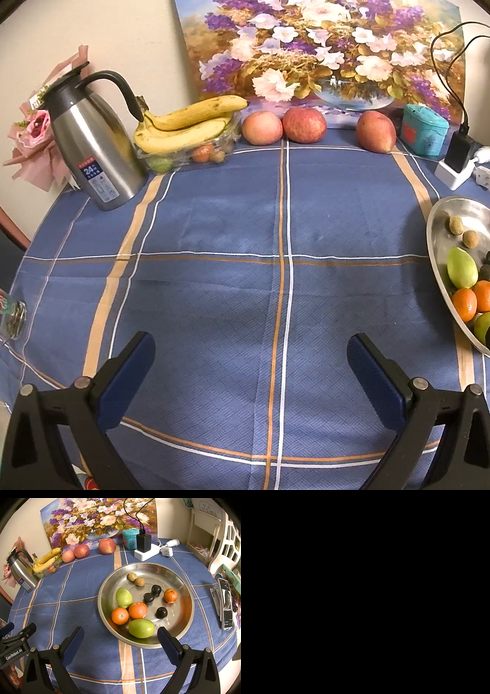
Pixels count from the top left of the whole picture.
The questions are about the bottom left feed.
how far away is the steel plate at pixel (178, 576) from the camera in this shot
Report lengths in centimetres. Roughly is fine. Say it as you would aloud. twenty-one centimetres
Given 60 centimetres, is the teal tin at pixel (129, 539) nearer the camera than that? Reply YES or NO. YES
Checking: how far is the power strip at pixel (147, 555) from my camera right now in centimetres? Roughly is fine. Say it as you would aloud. thirty centimetres
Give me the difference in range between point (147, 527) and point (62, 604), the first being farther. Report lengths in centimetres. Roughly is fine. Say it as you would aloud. seven centimetres
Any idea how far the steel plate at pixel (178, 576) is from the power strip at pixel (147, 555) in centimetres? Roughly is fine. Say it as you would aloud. fifteen centimetres
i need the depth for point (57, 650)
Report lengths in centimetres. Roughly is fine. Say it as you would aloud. six centimetres
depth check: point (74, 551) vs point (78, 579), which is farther point (74, 551)
